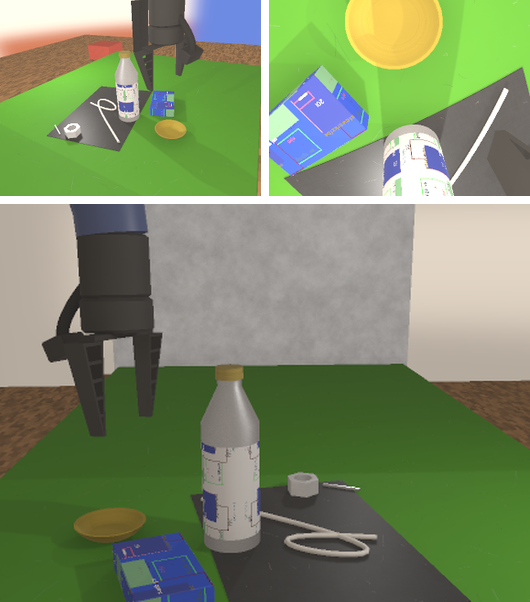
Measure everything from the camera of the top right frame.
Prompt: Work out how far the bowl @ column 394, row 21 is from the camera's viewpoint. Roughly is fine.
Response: 20 centimetres.

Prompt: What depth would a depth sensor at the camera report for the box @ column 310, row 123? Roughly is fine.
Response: 21 centimetres.

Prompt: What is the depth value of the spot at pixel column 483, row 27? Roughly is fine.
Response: 21 centimetres.

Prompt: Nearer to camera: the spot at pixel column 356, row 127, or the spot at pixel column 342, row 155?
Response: The spot at pixel column 356, row 127.

